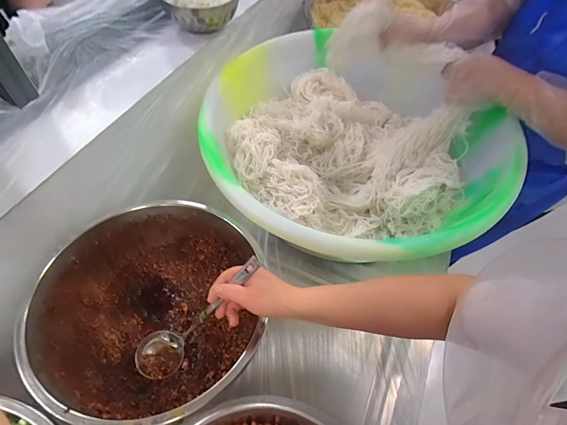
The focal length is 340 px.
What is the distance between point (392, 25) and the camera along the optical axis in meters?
0.665

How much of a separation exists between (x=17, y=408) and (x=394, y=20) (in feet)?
2.786

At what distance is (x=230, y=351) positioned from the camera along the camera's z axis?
52.3 cm

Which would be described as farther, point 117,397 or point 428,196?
point 428,196

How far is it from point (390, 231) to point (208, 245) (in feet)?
1.317

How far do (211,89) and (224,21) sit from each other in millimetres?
178

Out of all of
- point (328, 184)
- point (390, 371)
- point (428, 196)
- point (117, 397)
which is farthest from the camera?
point (328, 184)

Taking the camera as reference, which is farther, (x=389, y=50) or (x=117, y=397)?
(x=389, y=50)

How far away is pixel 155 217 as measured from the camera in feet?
2.038

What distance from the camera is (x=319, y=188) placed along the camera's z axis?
67.4 cm

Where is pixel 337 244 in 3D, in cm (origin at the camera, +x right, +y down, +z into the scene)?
(8.3, 5.0, 52.4)

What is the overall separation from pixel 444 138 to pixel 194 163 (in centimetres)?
55.7

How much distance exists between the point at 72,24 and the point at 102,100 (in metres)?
0.199

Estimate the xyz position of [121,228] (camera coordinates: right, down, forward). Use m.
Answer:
(-0.289, 0.029, 0.607)

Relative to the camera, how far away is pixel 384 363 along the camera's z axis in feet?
2.026

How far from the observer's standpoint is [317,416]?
0.455 meters

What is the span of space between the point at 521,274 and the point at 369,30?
76.1 cm

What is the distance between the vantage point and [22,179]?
0.505m

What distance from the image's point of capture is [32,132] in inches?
21.71

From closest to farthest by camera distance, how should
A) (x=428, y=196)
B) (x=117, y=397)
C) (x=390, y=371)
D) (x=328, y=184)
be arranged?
(x=117, y=397) < (x=390, y=371) < (x=428, y=196) < (x=328, y=184)

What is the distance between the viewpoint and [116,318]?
59.0 centimetres

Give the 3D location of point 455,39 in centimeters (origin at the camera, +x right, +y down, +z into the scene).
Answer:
(37.2, -37.4, 73.5)

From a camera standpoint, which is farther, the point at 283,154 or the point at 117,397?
the point at 283,154
